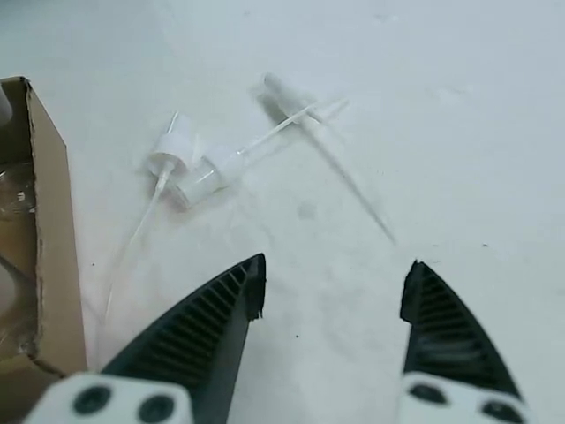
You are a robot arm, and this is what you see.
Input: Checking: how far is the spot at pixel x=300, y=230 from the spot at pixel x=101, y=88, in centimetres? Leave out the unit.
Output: 18.7
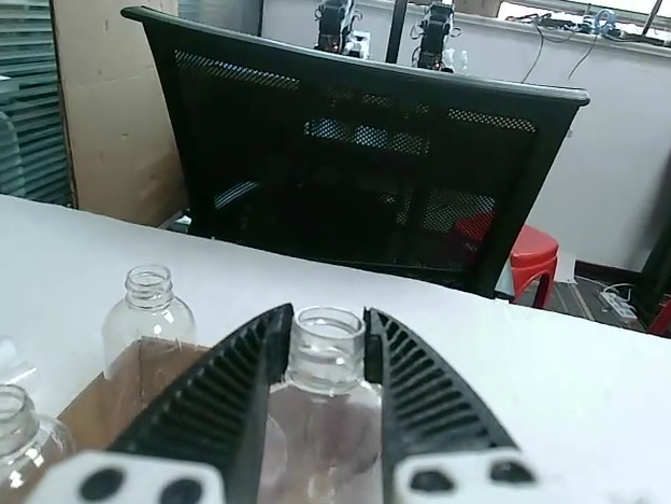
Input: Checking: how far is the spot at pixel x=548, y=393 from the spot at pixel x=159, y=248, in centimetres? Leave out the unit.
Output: 37.3
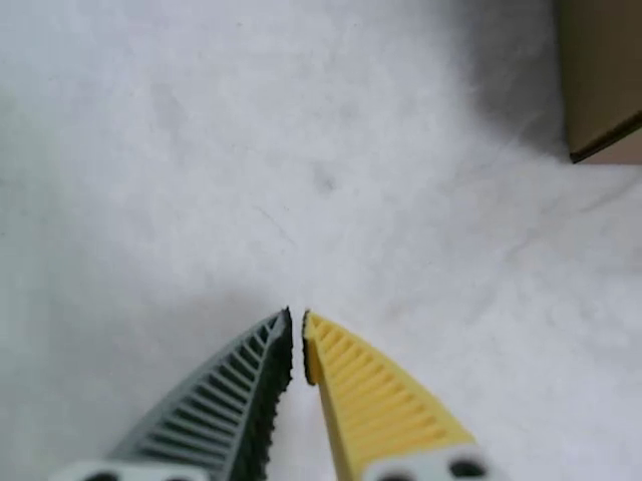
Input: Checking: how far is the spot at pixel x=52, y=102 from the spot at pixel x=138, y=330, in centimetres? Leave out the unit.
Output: 9.0
